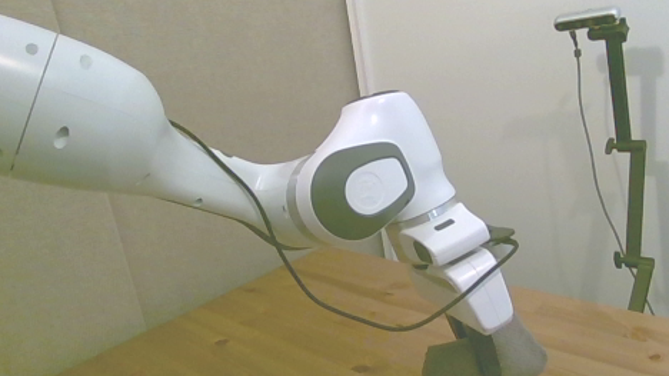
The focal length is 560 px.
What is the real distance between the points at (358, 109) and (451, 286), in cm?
20.4
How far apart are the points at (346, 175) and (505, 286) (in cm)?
18.5
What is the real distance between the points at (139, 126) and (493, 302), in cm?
34.0
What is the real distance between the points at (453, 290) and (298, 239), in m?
0.165
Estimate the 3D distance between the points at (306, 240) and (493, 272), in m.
0.186
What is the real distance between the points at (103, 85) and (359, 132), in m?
0.224
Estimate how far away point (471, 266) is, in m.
0.535
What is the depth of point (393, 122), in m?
0.560
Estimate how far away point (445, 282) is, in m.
0.595
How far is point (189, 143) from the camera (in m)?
0.538
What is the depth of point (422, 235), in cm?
56.0
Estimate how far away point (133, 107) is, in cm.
40.9
